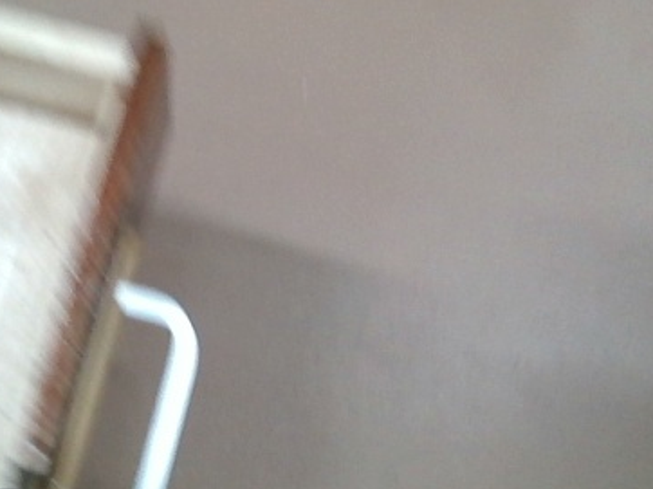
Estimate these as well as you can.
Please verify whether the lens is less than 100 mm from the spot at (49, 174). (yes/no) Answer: no
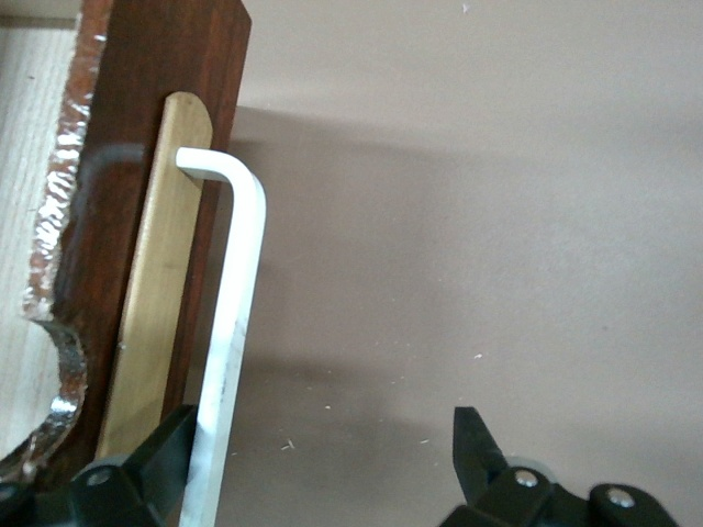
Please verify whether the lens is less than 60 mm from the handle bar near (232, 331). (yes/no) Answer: no
